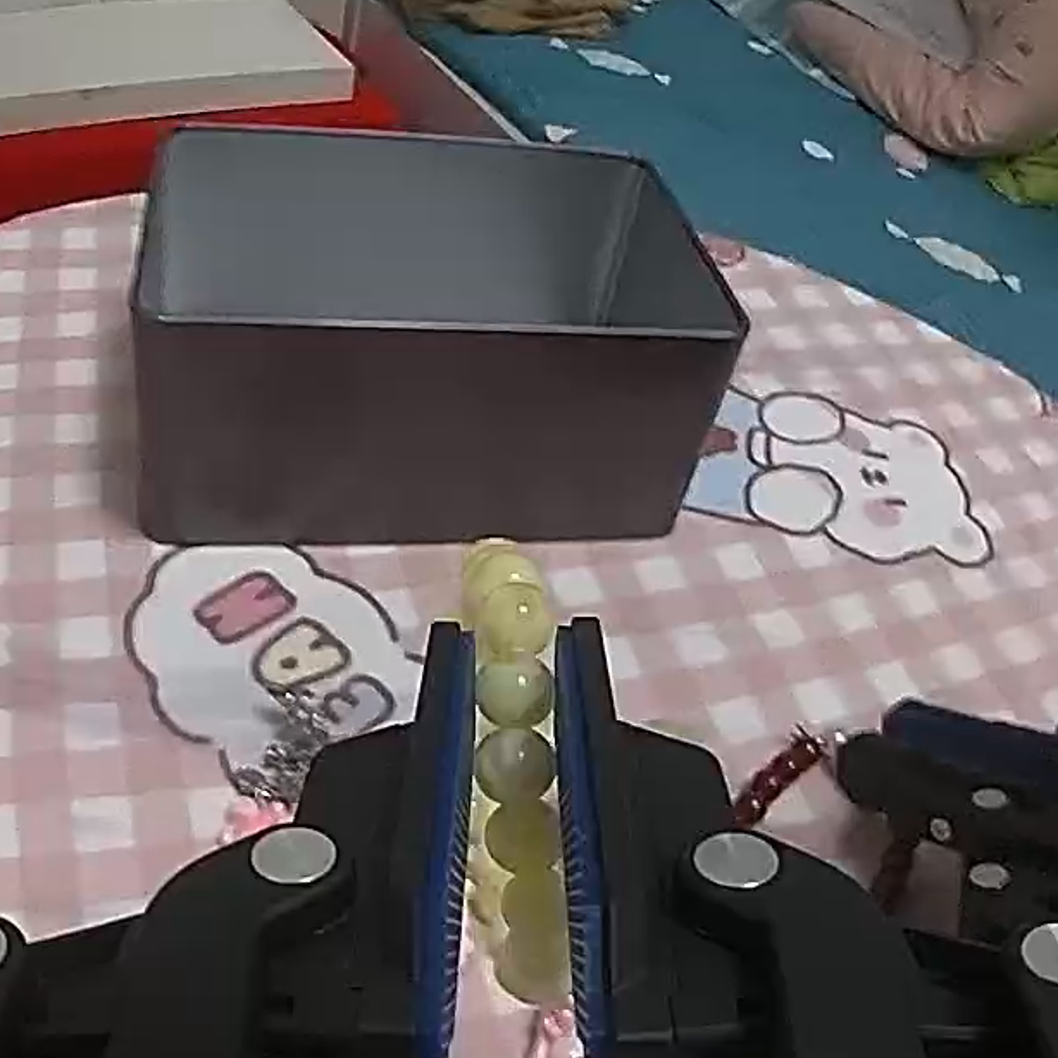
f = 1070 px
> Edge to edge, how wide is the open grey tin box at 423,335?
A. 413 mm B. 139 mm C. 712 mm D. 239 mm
B
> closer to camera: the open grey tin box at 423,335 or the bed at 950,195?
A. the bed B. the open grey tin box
B
